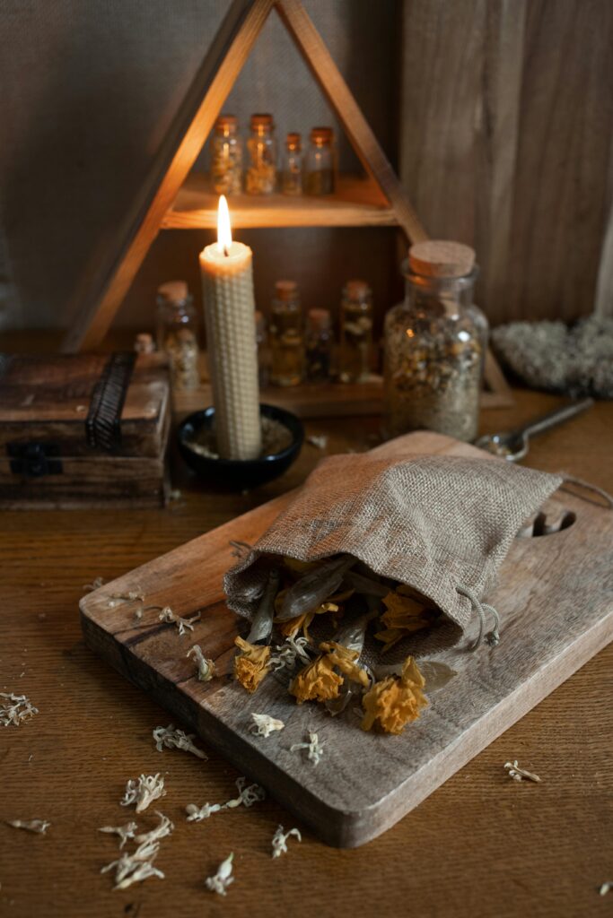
In this photo, of the burlap sack seen at 407,525 and the large glass jar seen at 434,346, the one closer to the camera is the burlap sack.
The real-world length of the large glass jar seen at 434,346 comes to approximately 0.10 meters.
In reality, the large glass jar seen at 434,346 is 0.05 meters wide.
For the black ceramic bowl seen at 240,466, the width is 0.06 meters.
